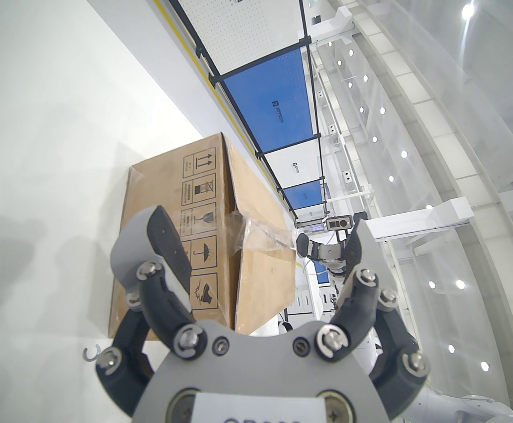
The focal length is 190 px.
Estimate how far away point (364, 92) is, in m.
5.953
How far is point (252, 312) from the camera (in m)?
0.213
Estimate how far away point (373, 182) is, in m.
6.219
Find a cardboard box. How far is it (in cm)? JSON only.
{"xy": [202, 181], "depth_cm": 22.9}
